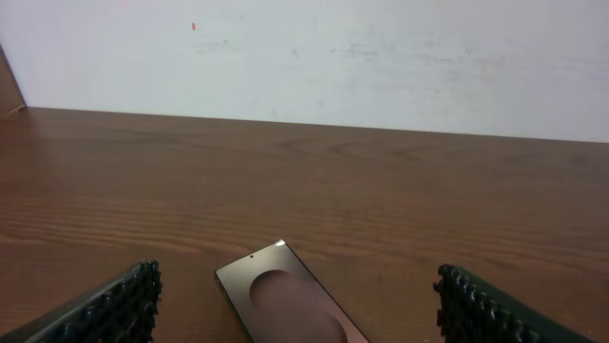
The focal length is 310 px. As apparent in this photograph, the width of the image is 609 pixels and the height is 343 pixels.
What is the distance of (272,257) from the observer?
0.303 metres

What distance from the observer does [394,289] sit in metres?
0.293

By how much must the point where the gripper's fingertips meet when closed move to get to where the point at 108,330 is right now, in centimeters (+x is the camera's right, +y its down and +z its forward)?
(-4.5, 0.3, -2.5)

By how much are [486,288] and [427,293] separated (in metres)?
0.242

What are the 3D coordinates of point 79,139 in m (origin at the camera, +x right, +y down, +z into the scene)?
(-0.371, -0.053, 0.498)

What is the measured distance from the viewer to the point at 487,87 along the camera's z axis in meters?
0.585

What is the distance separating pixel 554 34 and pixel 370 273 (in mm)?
555

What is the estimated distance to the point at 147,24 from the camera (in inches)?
20.50

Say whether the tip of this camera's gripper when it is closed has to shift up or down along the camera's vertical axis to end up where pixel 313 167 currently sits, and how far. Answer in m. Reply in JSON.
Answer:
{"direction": "up", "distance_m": 0.041}

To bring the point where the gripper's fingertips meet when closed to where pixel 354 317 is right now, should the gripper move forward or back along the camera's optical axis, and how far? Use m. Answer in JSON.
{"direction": "forward", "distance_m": 0.171}

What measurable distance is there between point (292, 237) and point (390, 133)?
1.135 ft

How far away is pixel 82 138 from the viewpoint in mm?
502

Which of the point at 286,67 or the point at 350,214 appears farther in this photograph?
the point at 286,67

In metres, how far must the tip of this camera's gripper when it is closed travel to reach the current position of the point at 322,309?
0.195

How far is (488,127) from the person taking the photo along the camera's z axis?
0.631m

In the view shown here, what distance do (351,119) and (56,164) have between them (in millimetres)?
489

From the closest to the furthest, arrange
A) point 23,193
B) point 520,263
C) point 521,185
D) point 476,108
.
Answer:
point 520,263, point 23,193, point 521,185, point 476,108

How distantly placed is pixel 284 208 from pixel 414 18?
1.295 feet

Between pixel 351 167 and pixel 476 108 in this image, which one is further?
pixel 476 108

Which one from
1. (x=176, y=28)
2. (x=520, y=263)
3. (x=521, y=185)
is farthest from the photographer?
(x=176, y=28)

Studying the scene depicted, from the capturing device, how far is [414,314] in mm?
270

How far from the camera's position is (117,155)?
46.3 centimetres

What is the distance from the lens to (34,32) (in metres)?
0.526

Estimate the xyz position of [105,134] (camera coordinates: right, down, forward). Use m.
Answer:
(-0.343, -0.063, 0.521)

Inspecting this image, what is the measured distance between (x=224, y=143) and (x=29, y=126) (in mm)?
340

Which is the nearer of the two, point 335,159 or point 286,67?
point 335,159

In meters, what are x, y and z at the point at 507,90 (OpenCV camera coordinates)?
(0.386, -0.158, 0.589)
